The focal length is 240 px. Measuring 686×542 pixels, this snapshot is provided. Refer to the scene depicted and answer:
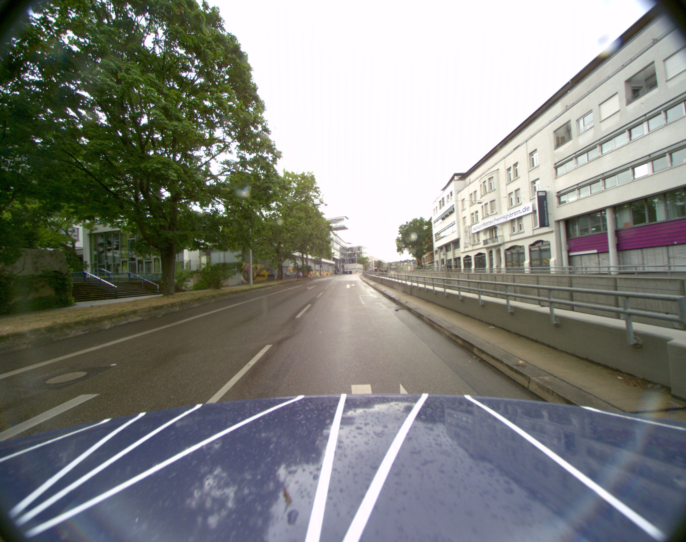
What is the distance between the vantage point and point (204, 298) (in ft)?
45.3

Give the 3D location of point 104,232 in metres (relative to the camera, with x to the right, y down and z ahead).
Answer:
(-34.65, -5.96, 34.80)

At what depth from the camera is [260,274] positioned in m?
37.9

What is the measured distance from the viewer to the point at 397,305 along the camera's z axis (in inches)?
410

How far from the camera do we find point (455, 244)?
5089cm

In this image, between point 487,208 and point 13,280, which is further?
point 487,208

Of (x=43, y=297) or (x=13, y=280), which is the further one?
(x=43, y=297)

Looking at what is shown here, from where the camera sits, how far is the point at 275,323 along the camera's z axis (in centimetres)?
795

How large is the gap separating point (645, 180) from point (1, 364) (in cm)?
3344

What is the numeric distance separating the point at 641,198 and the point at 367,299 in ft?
77.1

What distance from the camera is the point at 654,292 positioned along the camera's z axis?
8753 mm

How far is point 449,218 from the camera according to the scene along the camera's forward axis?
5044 cm

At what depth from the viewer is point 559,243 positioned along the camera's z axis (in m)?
25.5

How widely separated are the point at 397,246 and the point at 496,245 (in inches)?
1764

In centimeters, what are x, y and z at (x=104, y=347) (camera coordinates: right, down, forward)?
(-599, 184, 603)

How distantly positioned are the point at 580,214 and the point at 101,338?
113 ft

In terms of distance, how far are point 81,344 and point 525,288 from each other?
2029cm

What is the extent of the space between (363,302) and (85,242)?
56.1 m

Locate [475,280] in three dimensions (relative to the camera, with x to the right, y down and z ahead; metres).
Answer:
(11.42, 0.58, 20.99)

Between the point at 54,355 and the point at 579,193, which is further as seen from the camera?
the point at 579,193

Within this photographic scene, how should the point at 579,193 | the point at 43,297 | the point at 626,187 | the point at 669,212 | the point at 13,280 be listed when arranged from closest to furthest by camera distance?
1. the point at 13,280
2. the point at 43,297
3. the point at 669,212
4. the point at 626,187
5. the point at 579,193

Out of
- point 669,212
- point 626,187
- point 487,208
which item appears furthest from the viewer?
point 487,208

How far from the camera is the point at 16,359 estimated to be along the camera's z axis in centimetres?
535
